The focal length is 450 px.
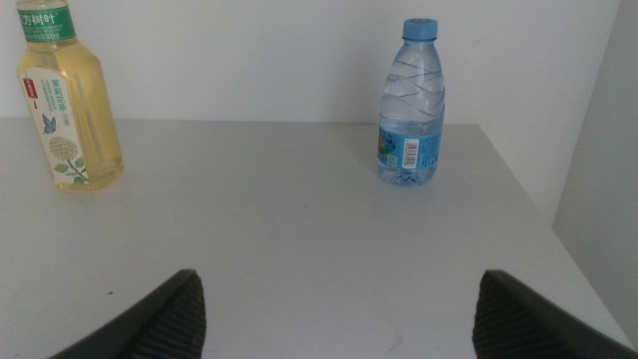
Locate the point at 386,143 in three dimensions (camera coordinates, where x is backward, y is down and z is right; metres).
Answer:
(-0.473, -0.038, 0.071)

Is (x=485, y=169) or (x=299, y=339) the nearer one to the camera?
(x=299, y=339)

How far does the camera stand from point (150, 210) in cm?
44.5

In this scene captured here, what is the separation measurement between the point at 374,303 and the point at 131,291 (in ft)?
0.605

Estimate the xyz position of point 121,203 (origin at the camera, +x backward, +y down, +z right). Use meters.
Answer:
(-0.455, 0.025, -0.198)

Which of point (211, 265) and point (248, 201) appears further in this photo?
point (248, 201)

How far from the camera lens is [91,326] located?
31.5 centimetres

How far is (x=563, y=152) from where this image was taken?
2.200ft

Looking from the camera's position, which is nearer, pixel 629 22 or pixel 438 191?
pixel 438 191

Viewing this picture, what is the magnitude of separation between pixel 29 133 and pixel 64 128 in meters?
0.215

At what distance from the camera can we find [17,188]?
0.476 meters

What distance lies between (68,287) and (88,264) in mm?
27

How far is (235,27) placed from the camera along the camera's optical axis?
1.914ft

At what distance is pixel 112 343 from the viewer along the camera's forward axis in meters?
0.079

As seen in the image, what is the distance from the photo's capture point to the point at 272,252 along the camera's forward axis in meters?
0.389

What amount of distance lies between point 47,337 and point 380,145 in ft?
1.114

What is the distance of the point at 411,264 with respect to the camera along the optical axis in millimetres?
377
